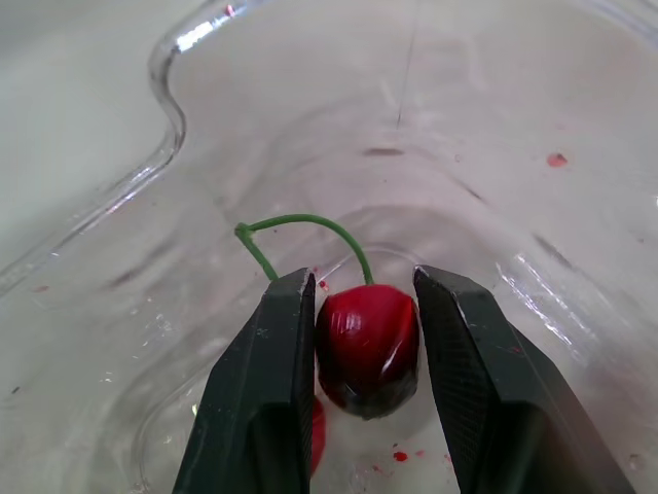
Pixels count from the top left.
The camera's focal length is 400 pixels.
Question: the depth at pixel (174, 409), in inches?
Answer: 4.5in

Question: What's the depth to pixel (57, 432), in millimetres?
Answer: 115mm

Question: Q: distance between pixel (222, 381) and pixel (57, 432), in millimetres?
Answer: 86mm

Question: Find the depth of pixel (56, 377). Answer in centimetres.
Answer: 11.8cm

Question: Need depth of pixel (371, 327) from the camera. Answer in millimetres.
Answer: 86mm

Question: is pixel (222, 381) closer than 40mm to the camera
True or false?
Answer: false

